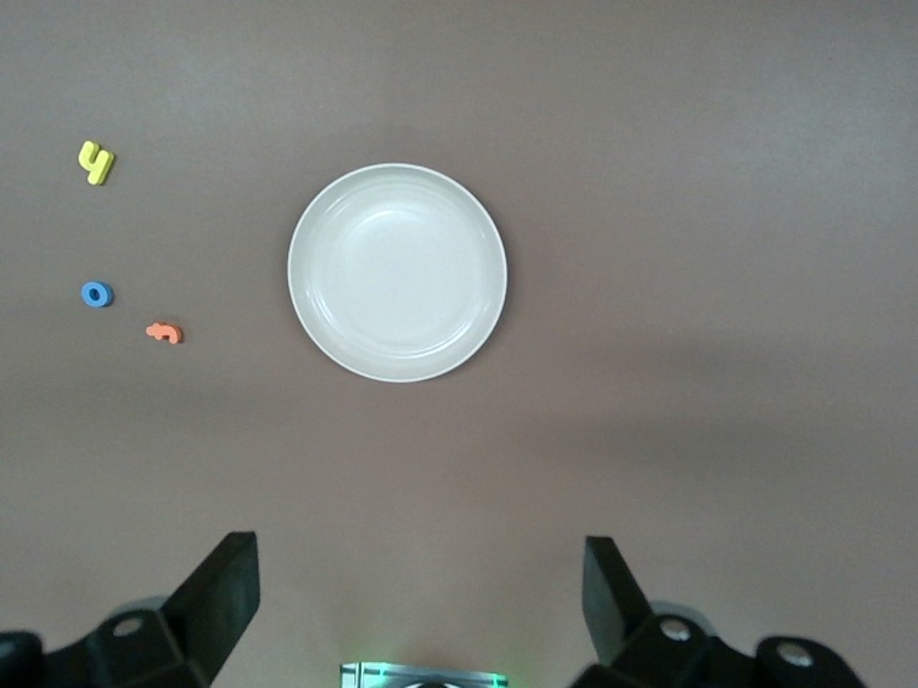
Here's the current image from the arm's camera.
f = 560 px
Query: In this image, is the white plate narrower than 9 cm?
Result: Nope
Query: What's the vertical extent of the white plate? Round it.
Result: 2 cm
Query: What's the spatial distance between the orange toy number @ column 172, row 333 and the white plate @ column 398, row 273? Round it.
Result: 23 cm
